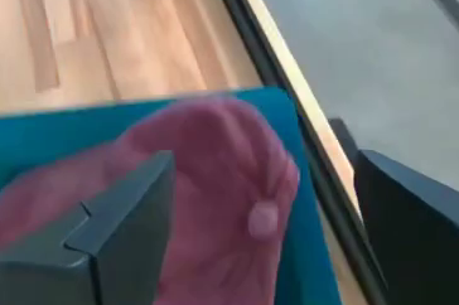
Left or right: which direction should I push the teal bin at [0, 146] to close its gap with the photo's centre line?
right
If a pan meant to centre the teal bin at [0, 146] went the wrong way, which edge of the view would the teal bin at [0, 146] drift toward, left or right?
left
